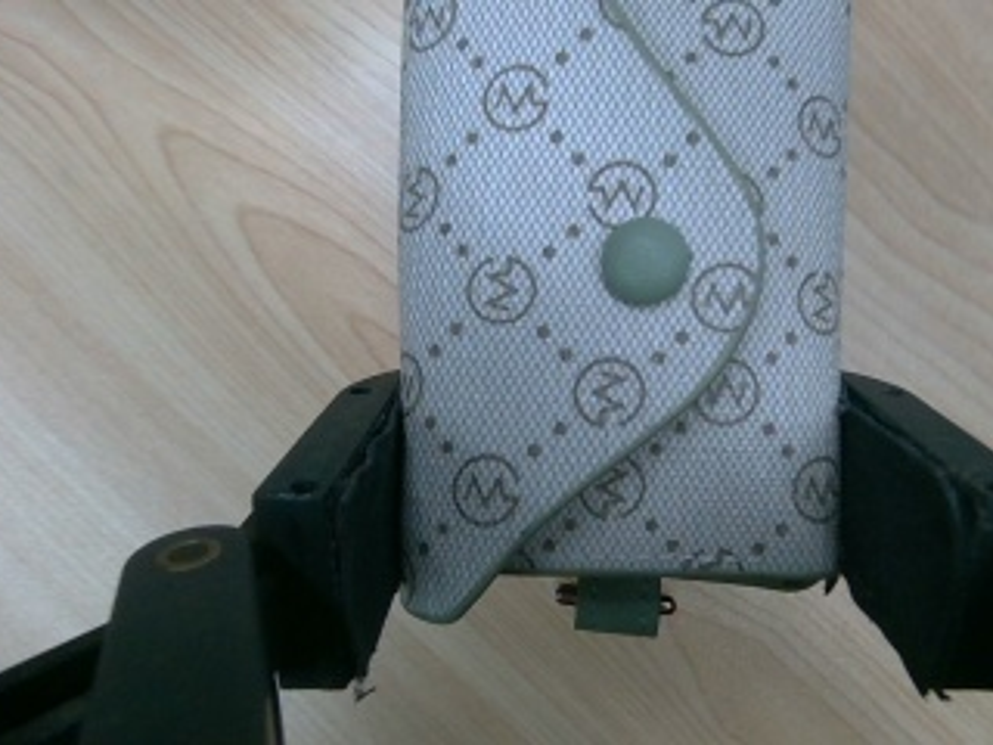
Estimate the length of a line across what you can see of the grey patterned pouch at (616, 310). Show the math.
Actual size ≈ 5.0 cm
Edge pixels: (404, 310), (836, 310)
Size in the image = 836 − 404 = 432 px
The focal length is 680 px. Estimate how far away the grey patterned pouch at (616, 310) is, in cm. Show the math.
Distance from the camera = focal length × actual size / size in the image = 680 × 5.0 / 432 = 7.9 cm
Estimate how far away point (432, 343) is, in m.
0.07
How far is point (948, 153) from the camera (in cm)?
17.7
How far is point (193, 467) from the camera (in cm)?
16.6
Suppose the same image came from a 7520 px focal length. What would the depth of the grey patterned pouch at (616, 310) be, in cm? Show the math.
Distance from the camera = focal length × actual size / size in the image = 7520 × 5.0 / 432 = 87.0 cm
